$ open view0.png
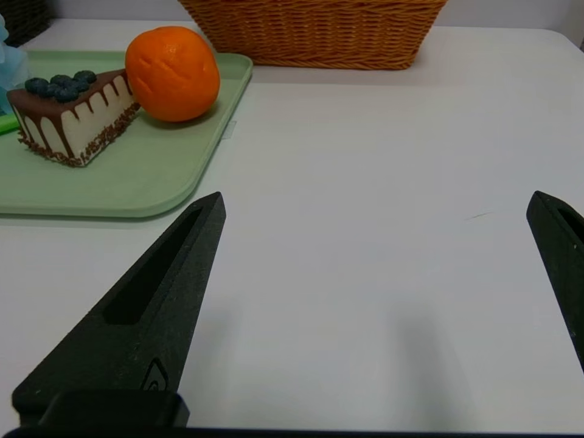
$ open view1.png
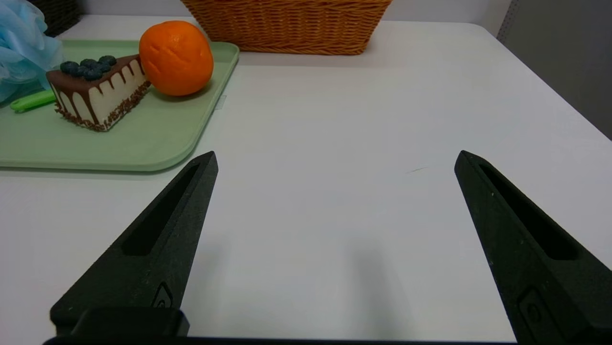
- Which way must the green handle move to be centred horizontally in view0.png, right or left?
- right
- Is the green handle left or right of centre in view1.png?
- left
